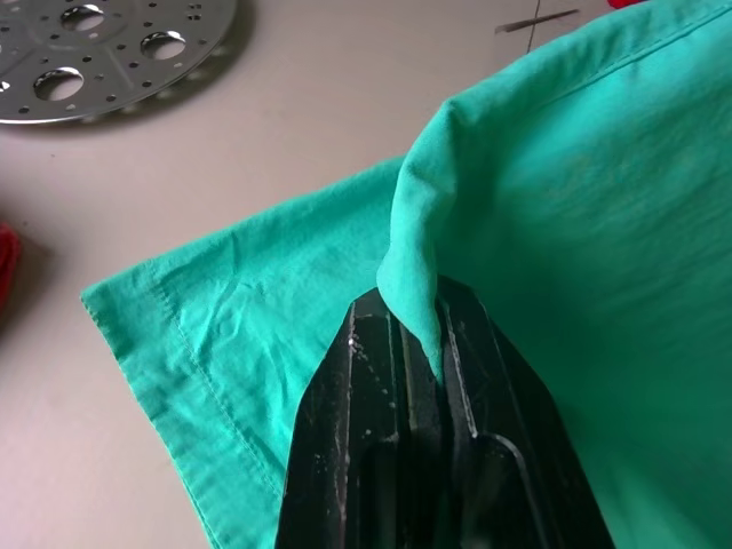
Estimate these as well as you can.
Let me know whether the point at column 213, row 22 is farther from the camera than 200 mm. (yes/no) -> Yes
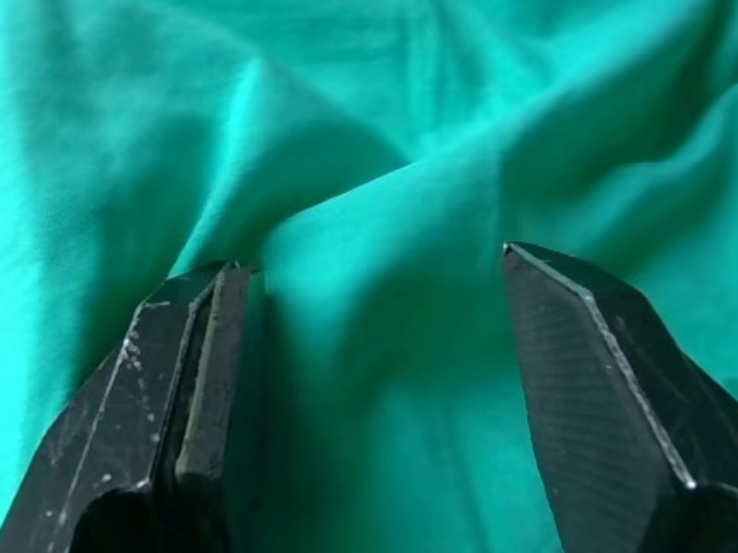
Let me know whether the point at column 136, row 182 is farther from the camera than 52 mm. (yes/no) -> Yes
